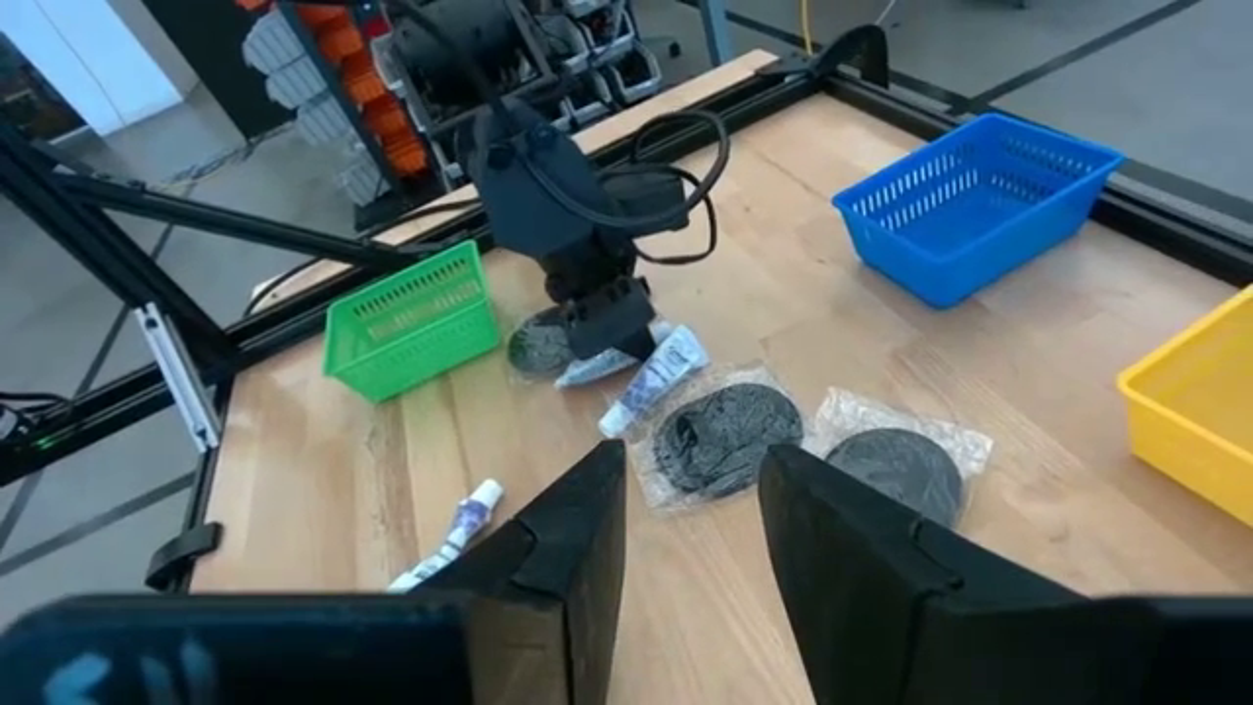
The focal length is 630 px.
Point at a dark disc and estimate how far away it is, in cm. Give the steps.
Pixel: (893, 459)
Endpoints: (854, 437), (960, 496)
Span in the image = sqrt((960 - 854)^2 + (496 - 437)^2) = 121 px
Actual span: about 6.6 cm
Depth = focal length * actual span / span in the image = 630 * 6.6 / 121 = 34.4 cm
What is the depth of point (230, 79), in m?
3.700
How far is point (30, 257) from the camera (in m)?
3.780
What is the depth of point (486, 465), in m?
0.471
